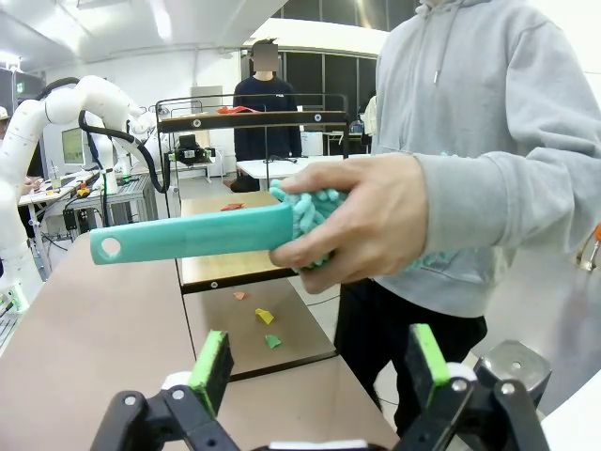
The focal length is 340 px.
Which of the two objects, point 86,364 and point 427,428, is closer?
point 427,428

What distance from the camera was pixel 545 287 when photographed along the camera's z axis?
2.076m

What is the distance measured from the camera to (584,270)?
2.262 meters

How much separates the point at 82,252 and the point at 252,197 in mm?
571

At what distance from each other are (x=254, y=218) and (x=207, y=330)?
0.373m

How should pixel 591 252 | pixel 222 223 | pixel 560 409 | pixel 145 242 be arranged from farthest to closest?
1. pixel 591 252
2. pixel 560 409
3. pixel 222 223
4. pixel 145 242

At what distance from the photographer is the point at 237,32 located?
16.864 ft

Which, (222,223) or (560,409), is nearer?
(222,223)

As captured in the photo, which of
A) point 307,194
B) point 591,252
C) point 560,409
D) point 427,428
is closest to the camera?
point 427,428

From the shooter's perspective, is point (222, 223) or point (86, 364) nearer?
point (222, 223)

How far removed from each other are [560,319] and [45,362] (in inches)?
98.99

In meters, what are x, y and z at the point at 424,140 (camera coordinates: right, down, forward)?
(0.205, -0.151, 0.517)

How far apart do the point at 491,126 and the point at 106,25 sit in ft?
17.631

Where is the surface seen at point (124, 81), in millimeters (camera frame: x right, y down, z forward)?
(-3401, -2942, 5527)

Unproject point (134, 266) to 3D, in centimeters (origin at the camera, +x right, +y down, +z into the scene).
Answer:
(-41.1, 8.3, 77.7)

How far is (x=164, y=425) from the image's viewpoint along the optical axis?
84mm

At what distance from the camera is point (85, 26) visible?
350.6cm

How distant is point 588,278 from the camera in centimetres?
212.1

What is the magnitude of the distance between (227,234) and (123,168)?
9.710 feet

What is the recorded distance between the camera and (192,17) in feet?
13.739

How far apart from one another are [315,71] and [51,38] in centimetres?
462.2

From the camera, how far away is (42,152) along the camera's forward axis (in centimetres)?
485.2

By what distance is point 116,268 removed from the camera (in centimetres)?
76.7
